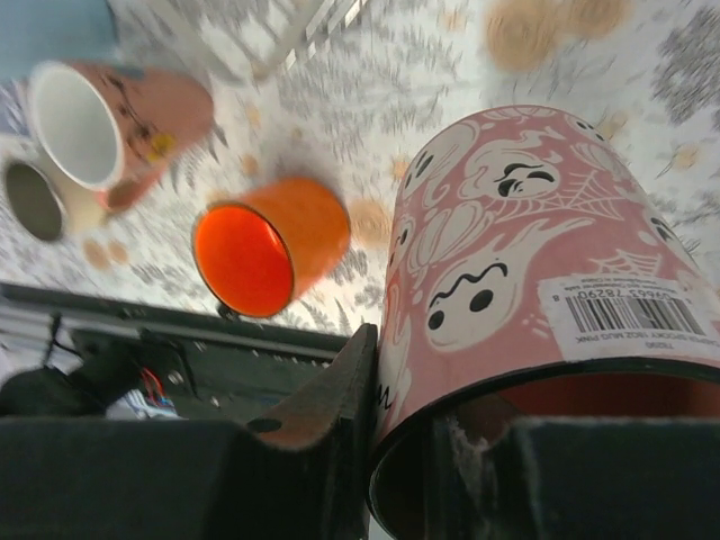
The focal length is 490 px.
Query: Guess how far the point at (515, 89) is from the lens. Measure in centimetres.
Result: 29.6 centimetres.
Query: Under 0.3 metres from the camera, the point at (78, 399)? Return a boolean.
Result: False
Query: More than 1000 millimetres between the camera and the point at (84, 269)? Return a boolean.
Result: False
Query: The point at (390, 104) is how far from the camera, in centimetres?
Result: 33.8 centimetres.
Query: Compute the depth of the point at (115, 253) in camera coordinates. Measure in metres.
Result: 0.556 metres.
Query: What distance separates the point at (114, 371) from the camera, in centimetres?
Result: 58.2 centimetres.
